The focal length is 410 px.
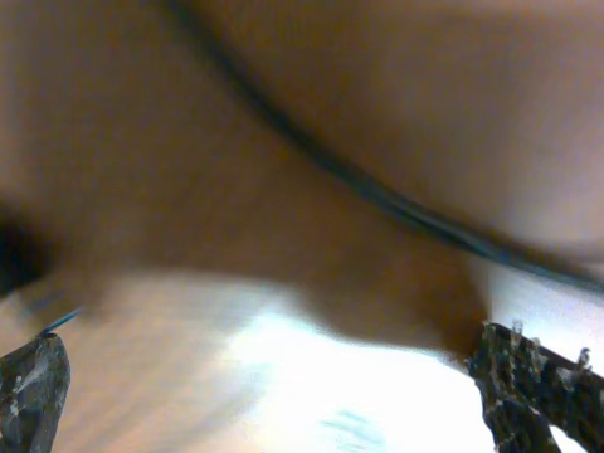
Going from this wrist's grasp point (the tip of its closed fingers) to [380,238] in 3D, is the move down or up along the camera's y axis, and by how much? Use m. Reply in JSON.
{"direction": "up", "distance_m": 0.032}

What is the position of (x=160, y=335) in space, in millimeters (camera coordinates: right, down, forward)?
(-38, 29, 106)

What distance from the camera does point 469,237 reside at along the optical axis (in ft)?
0.311

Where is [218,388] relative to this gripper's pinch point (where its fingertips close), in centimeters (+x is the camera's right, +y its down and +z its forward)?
(-1.3, 1.0, 1.5)

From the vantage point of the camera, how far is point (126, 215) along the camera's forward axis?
0.098m

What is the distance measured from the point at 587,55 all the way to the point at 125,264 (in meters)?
0.111

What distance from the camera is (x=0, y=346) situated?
0.362 feet

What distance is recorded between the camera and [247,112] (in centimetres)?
9.0

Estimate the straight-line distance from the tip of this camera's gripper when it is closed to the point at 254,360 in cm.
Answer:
1.2

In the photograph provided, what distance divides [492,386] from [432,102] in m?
0.063

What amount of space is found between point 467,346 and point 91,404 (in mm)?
104

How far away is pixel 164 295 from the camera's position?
10.3 centimetres

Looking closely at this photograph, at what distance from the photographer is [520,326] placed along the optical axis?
3.93 inches

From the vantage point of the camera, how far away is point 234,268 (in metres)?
0.100

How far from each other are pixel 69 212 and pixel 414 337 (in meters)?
0.091

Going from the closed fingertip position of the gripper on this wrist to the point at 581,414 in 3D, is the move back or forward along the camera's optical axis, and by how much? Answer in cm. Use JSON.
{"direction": "back", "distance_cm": 2.5}

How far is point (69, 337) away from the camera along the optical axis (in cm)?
10.8

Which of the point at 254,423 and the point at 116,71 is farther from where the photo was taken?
the point at 254,423

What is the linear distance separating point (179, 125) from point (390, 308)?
6.6cm

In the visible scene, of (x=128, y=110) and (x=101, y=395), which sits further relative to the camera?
(x=101, y=395)

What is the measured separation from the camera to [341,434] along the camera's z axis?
0.111 meters

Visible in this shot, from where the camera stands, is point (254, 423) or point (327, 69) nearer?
point (327, 69)

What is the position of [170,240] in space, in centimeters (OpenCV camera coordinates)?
(-3.3, 0.4, 9.9)

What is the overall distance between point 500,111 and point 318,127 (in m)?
0.037

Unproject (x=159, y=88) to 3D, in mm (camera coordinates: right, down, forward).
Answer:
(-32, -31, 89)
